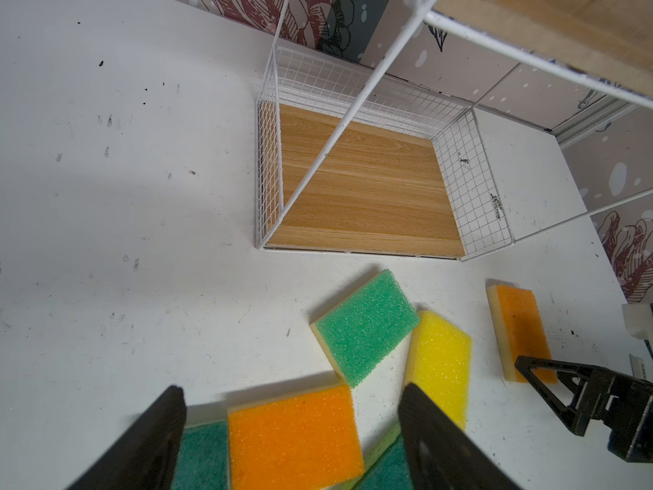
### Planning a pinch grasp on the light green foam sponge at pixel (365, 329): how wide is it? No need to be exact.
It measures about 72 millimetres.

### Could you figure out which of the yellow foam sponge at pixel (439, 360) and the flat rectangular orange foam sponge at pixel (294, 437) is farther away?
The yellow foam sponge is the more distant one.

